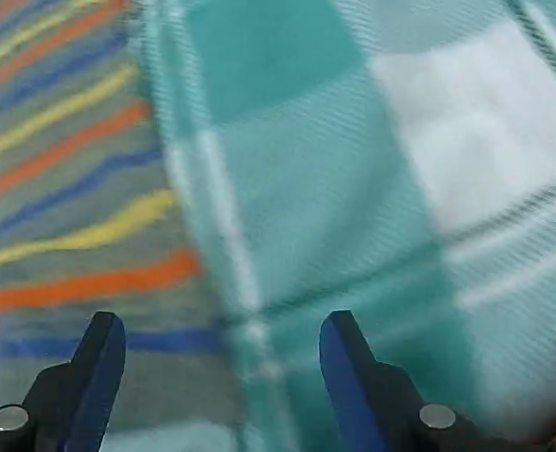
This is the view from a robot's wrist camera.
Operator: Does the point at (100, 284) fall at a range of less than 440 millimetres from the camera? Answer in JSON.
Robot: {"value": true}
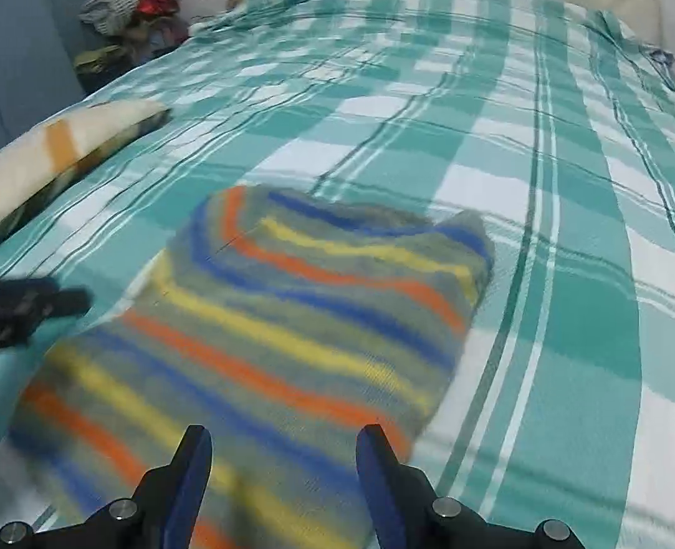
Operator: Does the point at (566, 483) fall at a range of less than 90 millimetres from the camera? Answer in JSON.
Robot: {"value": false}
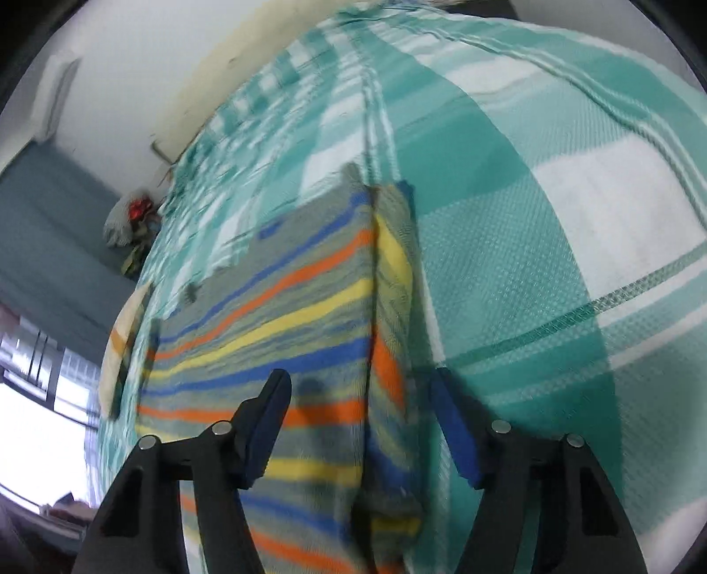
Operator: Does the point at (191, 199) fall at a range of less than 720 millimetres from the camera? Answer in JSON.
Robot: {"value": false}
